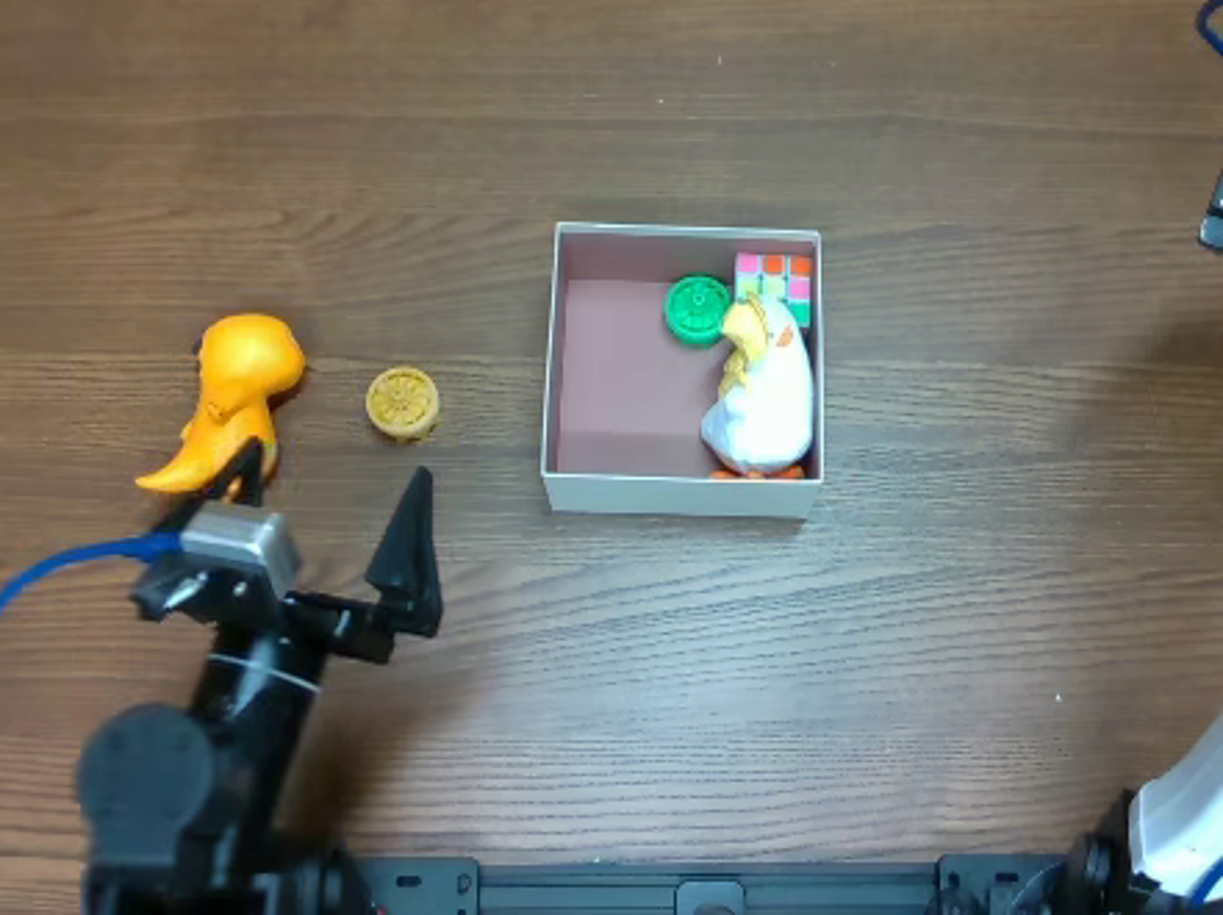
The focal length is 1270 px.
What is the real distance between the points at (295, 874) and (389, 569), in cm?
15.5
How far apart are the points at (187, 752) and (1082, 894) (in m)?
0.492
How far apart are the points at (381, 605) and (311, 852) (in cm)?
15.8
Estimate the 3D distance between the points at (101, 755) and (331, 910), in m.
0.209
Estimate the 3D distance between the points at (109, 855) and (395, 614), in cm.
17.3
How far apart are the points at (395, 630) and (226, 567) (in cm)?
9.4
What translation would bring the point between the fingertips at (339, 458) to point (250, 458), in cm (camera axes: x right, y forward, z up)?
-4.9, 0.2, 0.0
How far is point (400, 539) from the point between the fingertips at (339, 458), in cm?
7.9
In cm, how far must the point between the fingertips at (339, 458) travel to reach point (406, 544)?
7.9
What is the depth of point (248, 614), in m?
0.626
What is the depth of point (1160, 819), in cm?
67.8
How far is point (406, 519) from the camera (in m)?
0.652
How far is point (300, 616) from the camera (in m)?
0.622
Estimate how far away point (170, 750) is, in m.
0.537
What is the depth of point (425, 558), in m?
0.676
